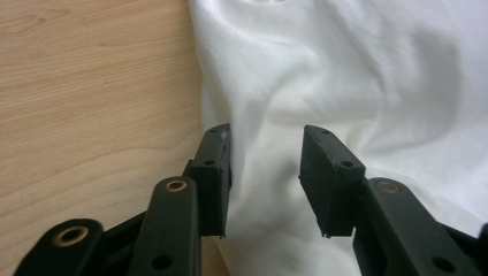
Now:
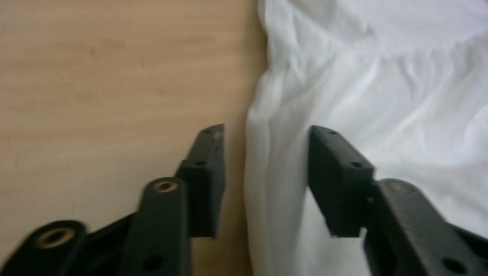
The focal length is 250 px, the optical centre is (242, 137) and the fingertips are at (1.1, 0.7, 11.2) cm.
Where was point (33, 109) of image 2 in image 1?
out of view
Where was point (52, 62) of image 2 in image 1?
[6, 34]
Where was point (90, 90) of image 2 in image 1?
[42, 51]
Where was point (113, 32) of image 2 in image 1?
[58, 4]
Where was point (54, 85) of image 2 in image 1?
[10, 51]
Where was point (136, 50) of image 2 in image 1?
[80, 15]
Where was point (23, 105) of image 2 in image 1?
out of view
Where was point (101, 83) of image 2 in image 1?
[51, 44]
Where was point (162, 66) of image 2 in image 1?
[104, 24]
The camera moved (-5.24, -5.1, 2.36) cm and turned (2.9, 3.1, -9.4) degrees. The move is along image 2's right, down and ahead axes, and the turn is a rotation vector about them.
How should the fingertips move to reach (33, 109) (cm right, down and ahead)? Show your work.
In image 1: out of view, so can't triangulate
Depth ≈ 14.8 cm
Right of the camera = (x − centre x) × depth ÷ focal length = (33 − 242) × 14.8 ÷ 250 = -12.4 cm
Down from the camera = (y − centre y) × depth ÷ focal length = (109 − 137) × 14.8 ÷ 250 = -1.7 cm
Offset = (right, down, depth) − fingertips = (-12.4, -1.7, 14.8) − (1.1, 0.7, 11.2) = (-13.5, -2.4, 3.6) cm
Between the fingers? no
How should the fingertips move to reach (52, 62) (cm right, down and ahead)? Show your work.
In image 1: (6, 34)
Lens distortion: small
Without the rotation = (6, 34) rotated by (-2.9, -3.1, 9.4) degrees = (5, 5)
Shift in y = 5 − 62 = -57 px
Pixels from centre = 5 − 137 = -132 px
Depth = (focal length × move down − pixels from centre × move ahead) ÷ shift = (250 × (-5.1) − (-132) × 2.36) ÷ (-57) = (-1275 − (-311.52)) ÷ (-57) = -963.48 ÷ (-57) = 16.9 cm
Right of the camera ≈ -13.0 cm
Down from the camera ≈ -5.2 cm
Offset = (right, down, depth) − fingertips = (-13.0, -5.2, 16.9) − (1.1, 0.7, 11.2) = (-14.1, -5.9, 5.7) cm
Between the fingers? no
